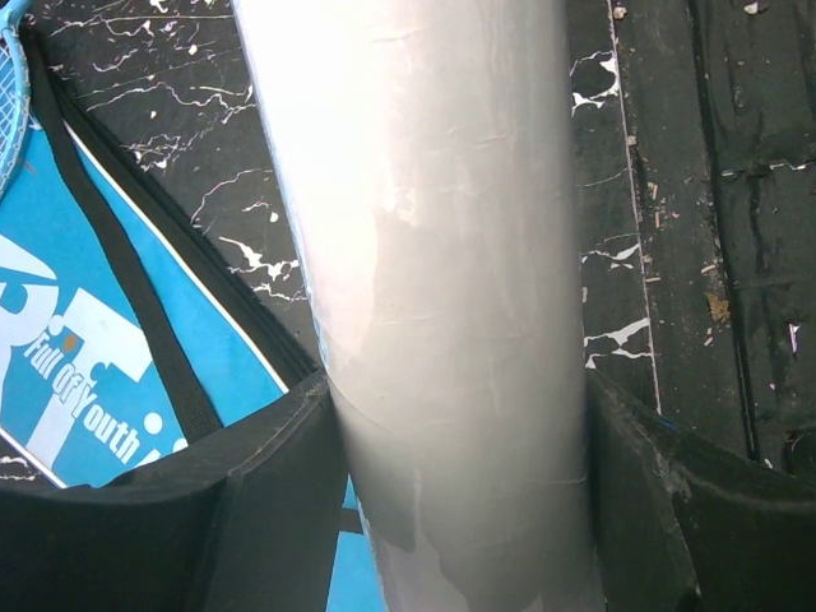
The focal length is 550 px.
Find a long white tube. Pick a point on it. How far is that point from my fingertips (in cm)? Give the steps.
Where the fingertips would meet: at (467, 377), depth: about 14.9 cm
Long white tube: at (412, 88), depth: about 8.1 cm
Ahead = object depth - fingertip depth = 8.1 - 14.9 = -6.8 cm
Right of the fingertips: about -0.7 cm
Down from the fingertips: about -5.0 cm
Straight-line distance = sqrt(ahead^2 + right^2 + down^2) = sqrt((-6.8)^2 + (-0.7)^2 + (-5.0)^2) = 8.5 cm
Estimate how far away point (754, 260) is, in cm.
23.9
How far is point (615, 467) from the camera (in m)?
0.11
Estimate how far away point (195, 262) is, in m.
0.32
